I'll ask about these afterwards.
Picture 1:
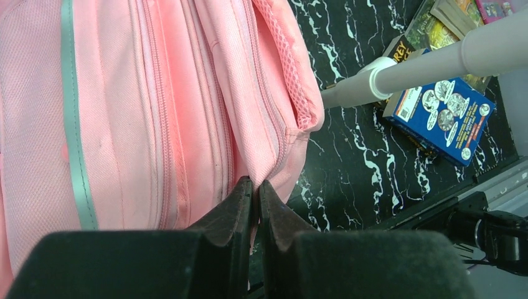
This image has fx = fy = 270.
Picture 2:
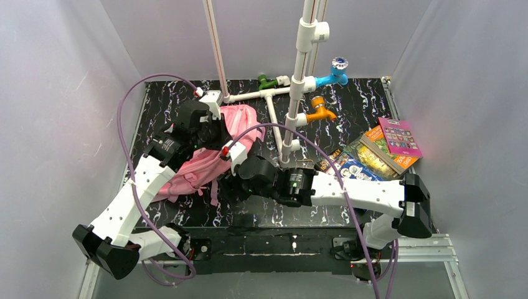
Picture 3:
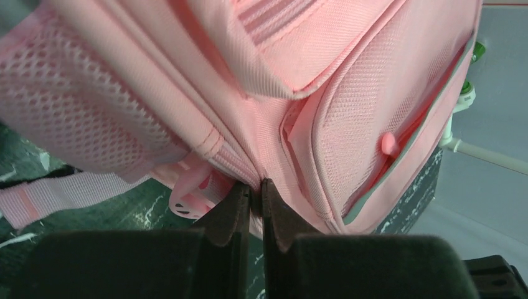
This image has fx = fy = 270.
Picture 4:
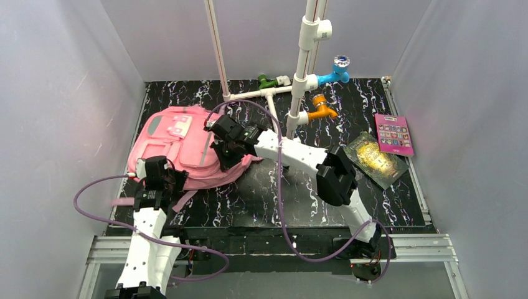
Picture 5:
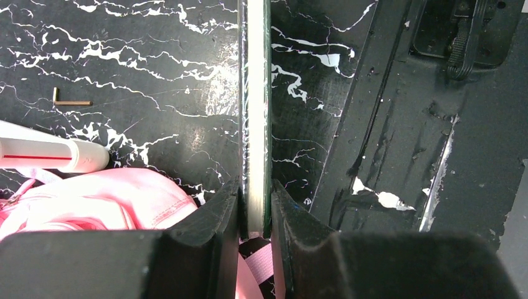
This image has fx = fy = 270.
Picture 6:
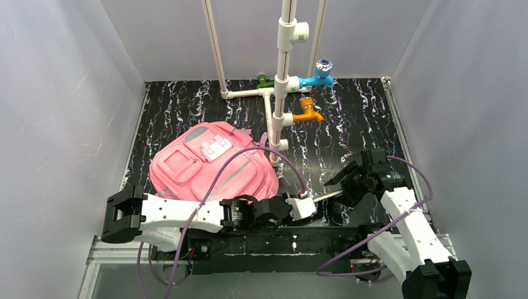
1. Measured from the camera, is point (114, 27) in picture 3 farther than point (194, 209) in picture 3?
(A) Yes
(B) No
(B) No
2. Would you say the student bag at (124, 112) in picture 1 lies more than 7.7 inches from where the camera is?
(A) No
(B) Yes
(A) No
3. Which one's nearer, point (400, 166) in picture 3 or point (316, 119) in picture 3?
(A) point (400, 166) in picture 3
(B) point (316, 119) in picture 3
(B) point (316, 119) in picture 3
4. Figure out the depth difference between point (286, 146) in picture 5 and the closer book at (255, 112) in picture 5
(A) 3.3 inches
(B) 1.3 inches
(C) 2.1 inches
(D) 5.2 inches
(D) 5.2 inches
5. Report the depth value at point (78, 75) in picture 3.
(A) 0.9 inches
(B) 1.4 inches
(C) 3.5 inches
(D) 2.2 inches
(C) 3.5 inches
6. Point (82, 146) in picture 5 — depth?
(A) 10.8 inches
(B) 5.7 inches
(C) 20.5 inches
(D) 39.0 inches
(A) 10.8 inches
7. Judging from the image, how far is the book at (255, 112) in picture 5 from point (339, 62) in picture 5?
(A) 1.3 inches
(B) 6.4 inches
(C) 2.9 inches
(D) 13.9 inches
(B) 6.4 inches
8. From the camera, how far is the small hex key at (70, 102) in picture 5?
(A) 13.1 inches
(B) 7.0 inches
(A) 13.1 inches
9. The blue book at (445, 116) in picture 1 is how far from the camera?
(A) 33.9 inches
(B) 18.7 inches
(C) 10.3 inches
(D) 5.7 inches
(B) 18.7 inches
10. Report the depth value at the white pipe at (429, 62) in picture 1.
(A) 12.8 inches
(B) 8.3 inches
(B) 8.3 inches
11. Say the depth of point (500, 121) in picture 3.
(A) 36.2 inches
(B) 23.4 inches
(B) 23.4 inches
